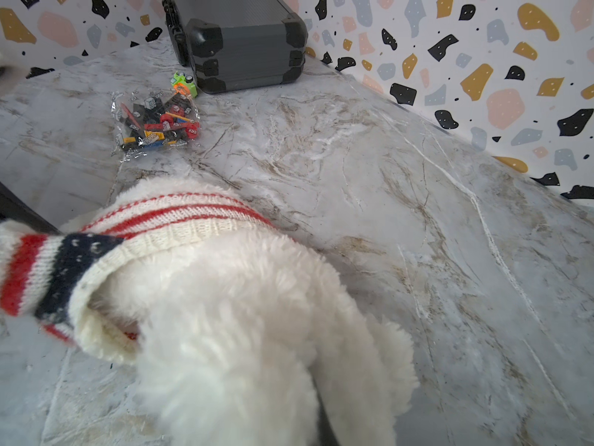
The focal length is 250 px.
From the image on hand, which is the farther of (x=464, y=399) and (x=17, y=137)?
(x=17, y=137)

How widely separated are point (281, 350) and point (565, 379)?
14.73 inches

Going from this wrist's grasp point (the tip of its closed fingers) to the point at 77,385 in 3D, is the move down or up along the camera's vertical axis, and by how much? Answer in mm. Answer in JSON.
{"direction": "down", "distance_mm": 86}

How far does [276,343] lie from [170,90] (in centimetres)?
50.2

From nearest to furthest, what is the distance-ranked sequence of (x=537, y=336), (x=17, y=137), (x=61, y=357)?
1. (x=61, y=357)
2. (x=537, y=336)
3. (x=17, y=137)

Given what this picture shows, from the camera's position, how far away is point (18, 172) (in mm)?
319

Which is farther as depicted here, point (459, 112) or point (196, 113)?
point (459, 112)

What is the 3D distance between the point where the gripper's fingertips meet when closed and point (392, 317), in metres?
0.228

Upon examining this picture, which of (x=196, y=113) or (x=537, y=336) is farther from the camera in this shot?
(x=196, y=113)

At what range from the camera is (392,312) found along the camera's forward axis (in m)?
0.291

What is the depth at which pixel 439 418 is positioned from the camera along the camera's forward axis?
0.243 m

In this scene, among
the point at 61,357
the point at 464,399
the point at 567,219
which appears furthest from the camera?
the point at 567,219

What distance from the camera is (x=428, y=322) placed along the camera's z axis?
29.0 centimetres

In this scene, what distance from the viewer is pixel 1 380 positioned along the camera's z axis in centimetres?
20.8

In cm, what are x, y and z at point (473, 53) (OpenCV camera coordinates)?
(30.2, -27.2, 44.4)

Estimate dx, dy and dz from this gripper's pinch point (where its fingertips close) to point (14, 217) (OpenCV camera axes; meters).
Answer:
(-0.171, -0.053, 0.053)

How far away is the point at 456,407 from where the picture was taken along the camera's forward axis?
0.250m

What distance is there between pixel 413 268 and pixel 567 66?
37.1cm

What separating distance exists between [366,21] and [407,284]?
500mm

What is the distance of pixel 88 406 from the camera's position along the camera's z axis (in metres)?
0.208

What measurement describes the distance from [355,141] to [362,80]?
0.231 m

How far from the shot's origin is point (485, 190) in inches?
16.53

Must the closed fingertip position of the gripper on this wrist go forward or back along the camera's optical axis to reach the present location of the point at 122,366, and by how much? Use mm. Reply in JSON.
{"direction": "forward", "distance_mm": 135}

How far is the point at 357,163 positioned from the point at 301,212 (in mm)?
139

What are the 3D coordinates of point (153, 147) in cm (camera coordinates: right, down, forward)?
(-21.4, -10.4, 36.1)

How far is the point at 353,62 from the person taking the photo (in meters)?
0.575

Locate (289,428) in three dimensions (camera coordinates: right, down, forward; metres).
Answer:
(-0.002, 0.046, 0.061)
